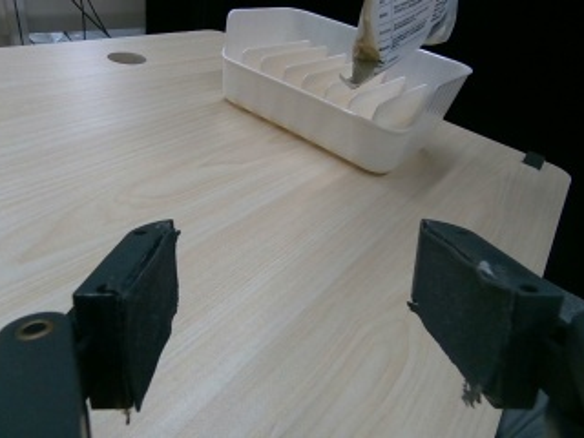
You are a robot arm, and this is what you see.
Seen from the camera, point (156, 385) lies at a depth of 17.8 cm.
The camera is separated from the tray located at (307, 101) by 37.9 cm.
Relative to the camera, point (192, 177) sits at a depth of 31.8 cm.
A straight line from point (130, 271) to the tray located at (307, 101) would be 33.4 cm long.
